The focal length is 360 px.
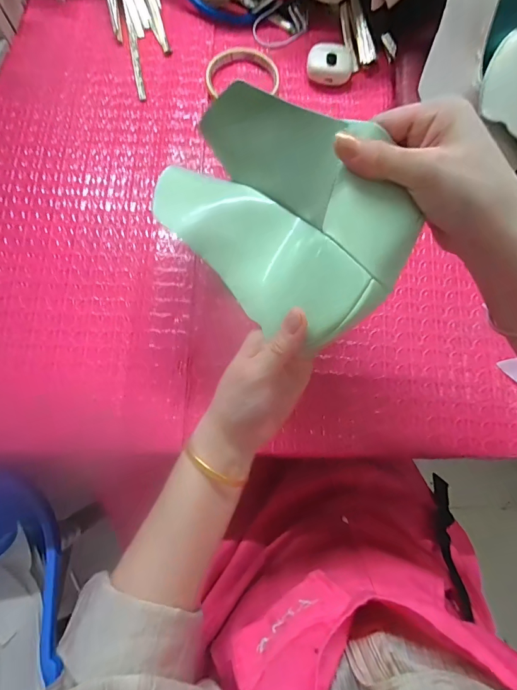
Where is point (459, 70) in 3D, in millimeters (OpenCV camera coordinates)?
(208, -284, 371)

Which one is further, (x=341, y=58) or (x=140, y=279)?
(x=341, y=58)

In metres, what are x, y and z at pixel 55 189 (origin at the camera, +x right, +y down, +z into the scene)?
(-0.224, -0.171, 0.394)

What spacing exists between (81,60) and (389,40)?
0.380 metres

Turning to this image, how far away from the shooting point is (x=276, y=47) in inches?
17.67

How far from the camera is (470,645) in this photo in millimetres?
222

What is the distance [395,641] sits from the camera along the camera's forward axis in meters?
0.228

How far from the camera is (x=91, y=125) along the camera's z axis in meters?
0.417

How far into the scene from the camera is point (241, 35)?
450 mm

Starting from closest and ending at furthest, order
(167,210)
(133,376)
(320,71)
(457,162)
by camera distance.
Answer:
(457,162)
(167,210)
(133,376)
(320,71)

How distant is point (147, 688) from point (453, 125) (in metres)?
0.359

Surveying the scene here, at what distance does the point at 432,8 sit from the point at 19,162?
50.9cm

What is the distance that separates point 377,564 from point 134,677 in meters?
0.251

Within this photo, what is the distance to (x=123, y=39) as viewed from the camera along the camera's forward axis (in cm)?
44.3

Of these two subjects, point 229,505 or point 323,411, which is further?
point 323,411

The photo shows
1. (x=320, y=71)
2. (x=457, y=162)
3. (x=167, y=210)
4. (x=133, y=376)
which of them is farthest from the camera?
(x=320, y=71)

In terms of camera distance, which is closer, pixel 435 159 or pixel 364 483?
pixel 435 159

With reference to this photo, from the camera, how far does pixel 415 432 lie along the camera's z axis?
0.341 m

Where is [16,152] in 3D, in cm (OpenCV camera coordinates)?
(-27.4, -21.7, 40.4)

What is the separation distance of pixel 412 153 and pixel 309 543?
1.254 ft

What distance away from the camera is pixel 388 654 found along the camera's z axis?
21.2 centimetres

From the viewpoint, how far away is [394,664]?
0.207 metres

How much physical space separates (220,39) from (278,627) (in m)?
0.632
